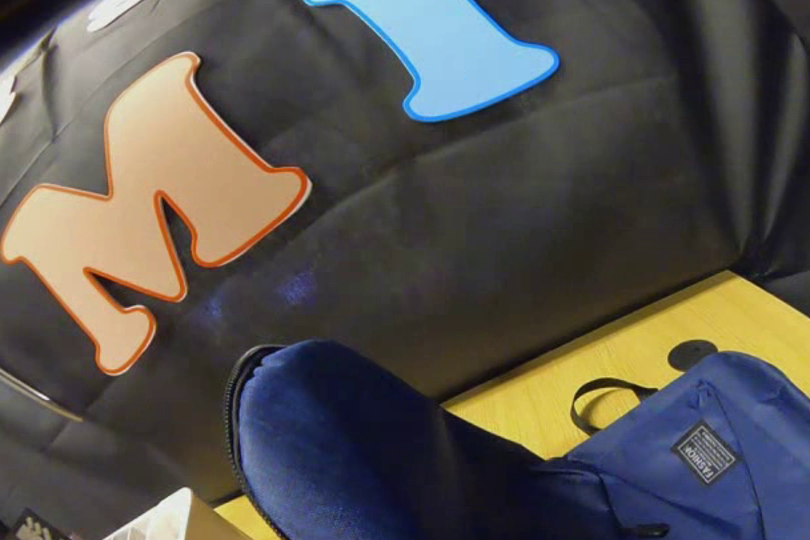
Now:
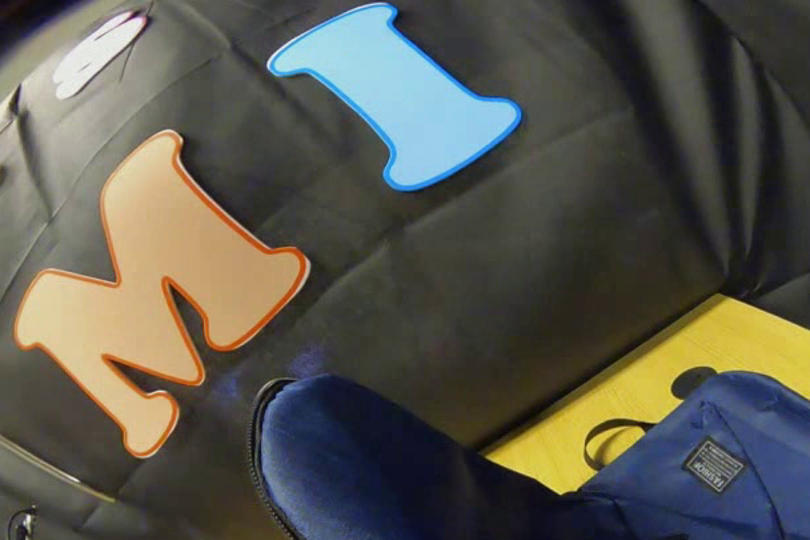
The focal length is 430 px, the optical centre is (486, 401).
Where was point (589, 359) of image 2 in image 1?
[586, 316]
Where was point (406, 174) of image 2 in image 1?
[427, 105]
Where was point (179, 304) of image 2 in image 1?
[169, 219]
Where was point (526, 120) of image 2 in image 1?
[563, 69]
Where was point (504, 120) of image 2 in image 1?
[540, 66]
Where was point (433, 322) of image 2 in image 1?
[431, 258]
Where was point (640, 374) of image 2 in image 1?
[637, 336]
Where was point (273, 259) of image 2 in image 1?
[274, 177]
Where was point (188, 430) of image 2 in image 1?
[163, 346]
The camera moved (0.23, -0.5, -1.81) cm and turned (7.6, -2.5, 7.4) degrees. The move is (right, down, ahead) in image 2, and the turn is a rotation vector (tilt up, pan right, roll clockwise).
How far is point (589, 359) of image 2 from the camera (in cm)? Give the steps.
Same point in image 1: (586, 316)
Lens distortion: too large to triangulate
Depth ≈ 54.3 cm
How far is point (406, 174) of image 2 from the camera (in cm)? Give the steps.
Same point in image 1: (427, 105)
Lens distortion: too large to triangulate
Depth ≈ 36.5 cm
